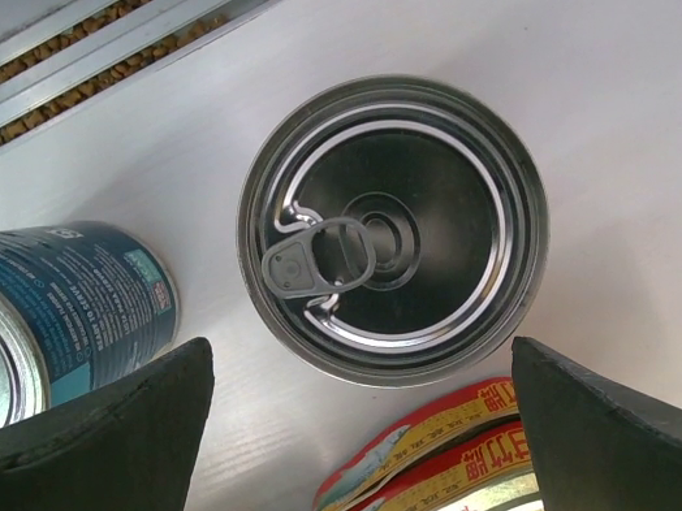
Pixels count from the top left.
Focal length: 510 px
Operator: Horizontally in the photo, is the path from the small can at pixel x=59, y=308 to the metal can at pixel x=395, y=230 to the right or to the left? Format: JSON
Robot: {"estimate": "right"}
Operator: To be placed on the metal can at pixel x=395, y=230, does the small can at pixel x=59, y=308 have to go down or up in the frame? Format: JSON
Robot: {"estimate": "up"}
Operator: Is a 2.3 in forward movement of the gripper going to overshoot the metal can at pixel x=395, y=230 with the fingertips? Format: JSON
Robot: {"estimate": true}
